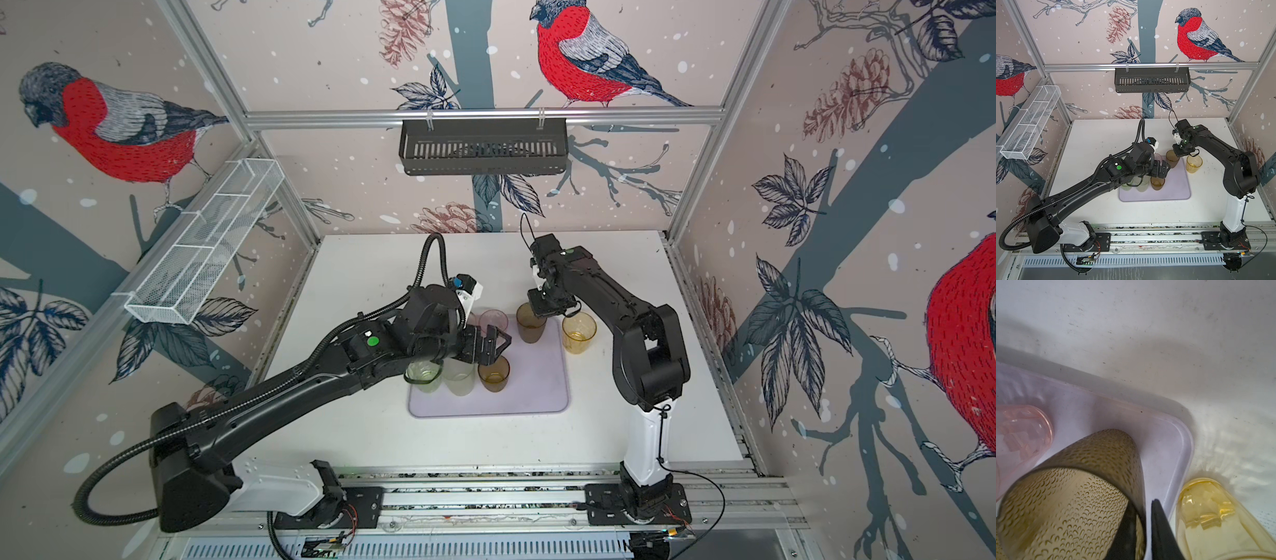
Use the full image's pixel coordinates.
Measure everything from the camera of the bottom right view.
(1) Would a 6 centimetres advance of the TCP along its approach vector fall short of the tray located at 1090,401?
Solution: Yes
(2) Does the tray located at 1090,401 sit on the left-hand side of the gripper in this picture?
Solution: Yes
